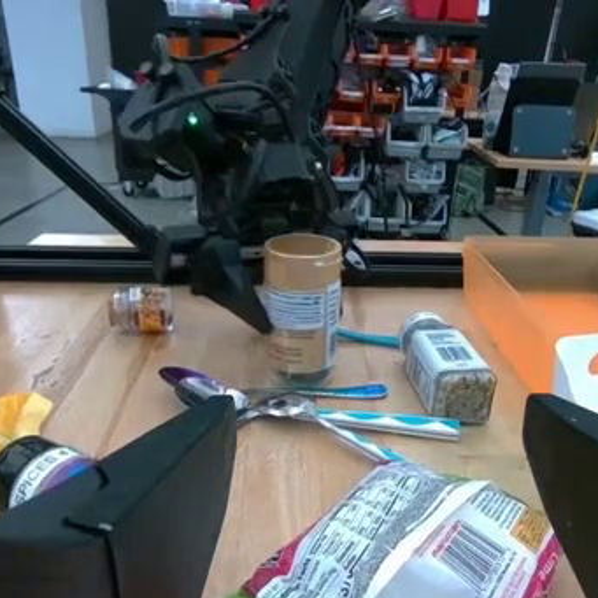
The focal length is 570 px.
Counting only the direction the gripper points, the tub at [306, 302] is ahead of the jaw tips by 29.7 cm.
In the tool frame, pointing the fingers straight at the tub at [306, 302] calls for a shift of 2.4 cm to the left and 7.9 cm down.
